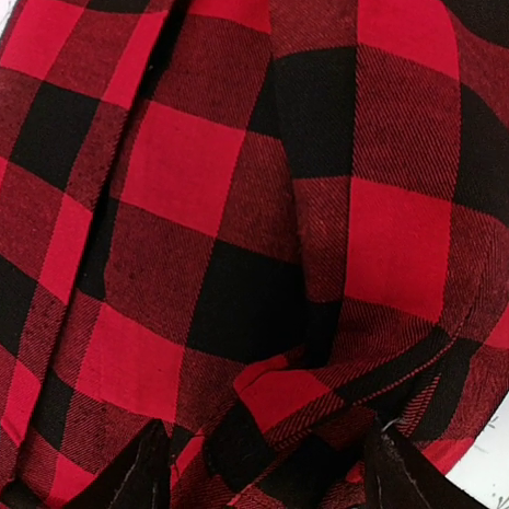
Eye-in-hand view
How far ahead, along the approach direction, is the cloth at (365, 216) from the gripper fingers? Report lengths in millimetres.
34 mm forward.
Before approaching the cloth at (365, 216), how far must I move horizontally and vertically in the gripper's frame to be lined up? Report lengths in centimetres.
You'd move 2.8 cm to the right and 5.0 cm up.
